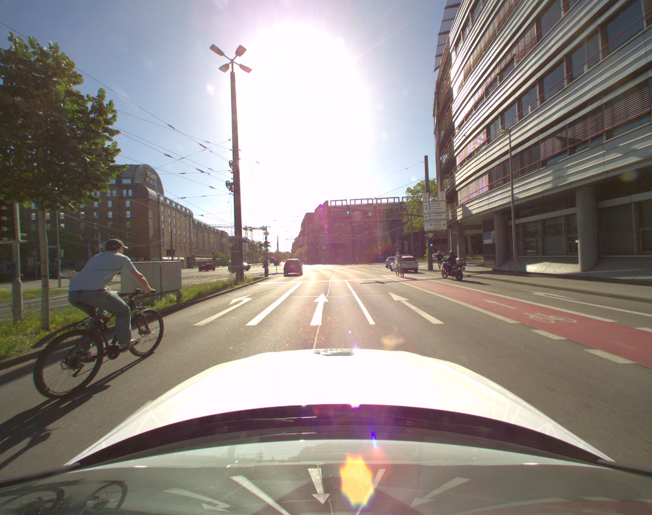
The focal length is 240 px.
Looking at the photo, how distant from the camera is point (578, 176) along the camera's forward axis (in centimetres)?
1110

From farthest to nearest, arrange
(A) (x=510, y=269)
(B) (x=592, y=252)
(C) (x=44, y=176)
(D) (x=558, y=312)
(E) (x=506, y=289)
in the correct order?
1. (A) (x=510, y=269)
2. (B) (x=592, y=252)
3. (E) (x=506, y=289)
4. (D) (x=558, y=312)
5. (C) (x=44, y=176)

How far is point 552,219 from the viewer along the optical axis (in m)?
14.2

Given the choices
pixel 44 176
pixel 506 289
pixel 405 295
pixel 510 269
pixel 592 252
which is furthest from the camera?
pixel 510 269

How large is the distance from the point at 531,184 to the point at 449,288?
848cm

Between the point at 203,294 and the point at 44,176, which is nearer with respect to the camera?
the point at 44,176

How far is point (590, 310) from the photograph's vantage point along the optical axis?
6.37m

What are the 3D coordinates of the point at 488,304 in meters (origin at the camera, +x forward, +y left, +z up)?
(7.34, -4.75, -1.43)

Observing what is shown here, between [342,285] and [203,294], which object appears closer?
[203,294]

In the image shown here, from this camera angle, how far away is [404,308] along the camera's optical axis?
7066 millimetres

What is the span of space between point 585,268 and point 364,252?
65.8 meters

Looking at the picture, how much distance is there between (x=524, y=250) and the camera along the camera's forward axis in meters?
16.2

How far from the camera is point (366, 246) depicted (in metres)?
77.0

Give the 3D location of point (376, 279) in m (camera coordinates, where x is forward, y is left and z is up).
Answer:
(15.94, -3.03, -1.51)

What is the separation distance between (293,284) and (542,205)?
609 inches

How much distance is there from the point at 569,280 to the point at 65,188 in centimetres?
1773

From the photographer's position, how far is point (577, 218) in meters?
11.6

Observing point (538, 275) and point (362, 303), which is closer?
point (362, 303)

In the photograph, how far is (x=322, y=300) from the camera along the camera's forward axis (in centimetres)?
865

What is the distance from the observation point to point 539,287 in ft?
34.2

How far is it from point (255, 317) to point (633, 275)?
14136mm

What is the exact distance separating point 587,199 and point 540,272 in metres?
4.29

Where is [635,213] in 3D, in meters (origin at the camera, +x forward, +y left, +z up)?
(10.12, -12.65, 1.74)
